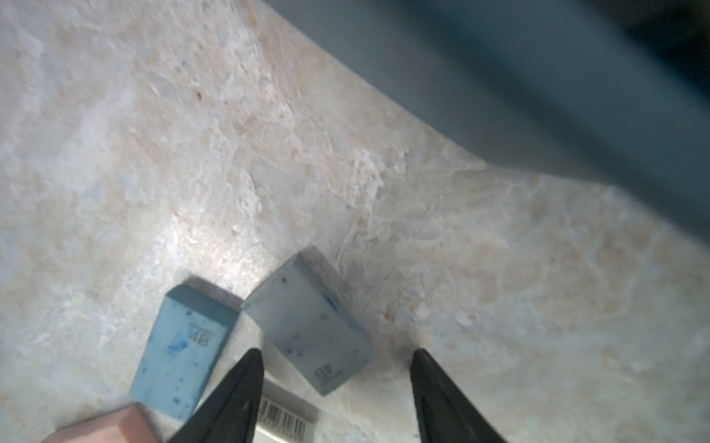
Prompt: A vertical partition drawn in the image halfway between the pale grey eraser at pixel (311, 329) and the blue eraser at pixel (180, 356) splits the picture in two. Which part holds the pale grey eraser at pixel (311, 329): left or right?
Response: right

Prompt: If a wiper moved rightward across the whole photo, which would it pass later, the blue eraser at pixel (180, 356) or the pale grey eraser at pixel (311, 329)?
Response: the pale grey eraser

